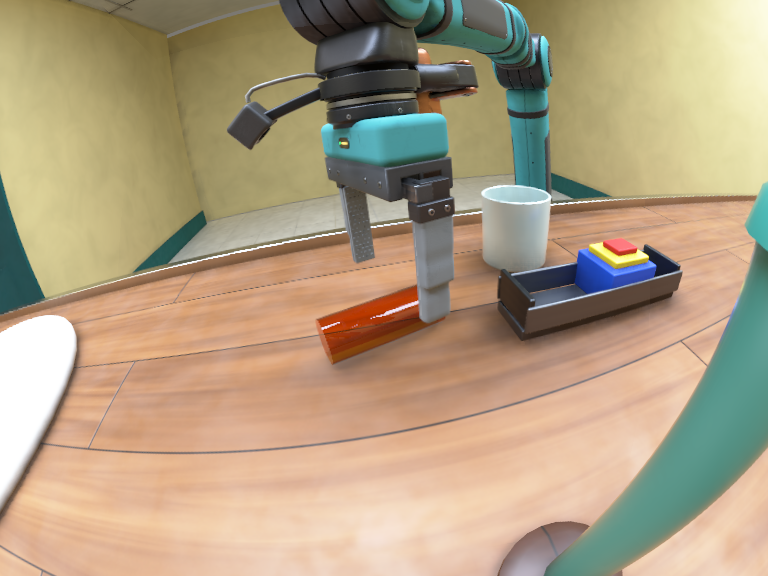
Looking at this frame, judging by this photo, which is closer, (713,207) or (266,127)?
(266,127)

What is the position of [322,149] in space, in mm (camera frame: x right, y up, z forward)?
(-877, 1975, 4502)

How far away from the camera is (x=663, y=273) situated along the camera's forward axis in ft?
0.974

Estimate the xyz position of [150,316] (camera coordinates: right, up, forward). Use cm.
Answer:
(-33.1, -4.0, 40.0)

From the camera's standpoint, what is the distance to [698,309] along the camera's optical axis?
268 millimetres

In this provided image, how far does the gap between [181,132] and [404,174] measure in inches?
201.54

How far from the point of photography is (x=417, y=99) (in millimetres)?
237

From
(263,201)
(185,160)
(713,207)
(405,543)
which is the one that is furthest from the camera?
(263,201)

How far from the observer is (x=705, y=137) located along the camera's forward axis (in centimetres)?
159.4

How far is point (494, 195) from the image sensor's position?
41.4 cm

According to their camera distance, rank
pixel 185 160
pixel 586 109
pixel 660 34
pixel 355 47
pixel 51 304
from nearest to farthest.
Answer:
pixel 355 47
pixel 51 304
pixel 660 34
pixel 586 109
pixel 185 160

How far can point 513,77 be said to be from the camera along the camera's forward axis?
539 millimetres

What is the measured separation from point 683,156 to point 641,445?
3135 millimetres

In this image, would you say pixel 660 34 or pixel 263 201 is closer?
pixel 660 34

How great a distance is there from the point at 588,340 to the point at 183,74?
548.1 centimetres

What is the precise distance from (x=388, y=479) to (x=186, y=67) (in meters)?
5.472

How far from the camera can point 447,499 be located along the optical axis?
16.9cm

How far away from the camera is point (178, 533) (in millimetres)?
148

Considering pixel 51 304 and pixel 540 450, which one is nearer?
pixel 540 450

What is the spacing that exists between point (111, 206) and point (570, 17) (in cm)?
518.5

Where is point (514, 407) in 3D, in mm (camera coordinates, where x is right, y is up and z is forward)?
(94, -86, 221)

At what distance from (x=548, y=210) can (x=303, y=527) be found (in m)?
0.384

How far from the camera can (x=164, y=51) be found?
3.122 m
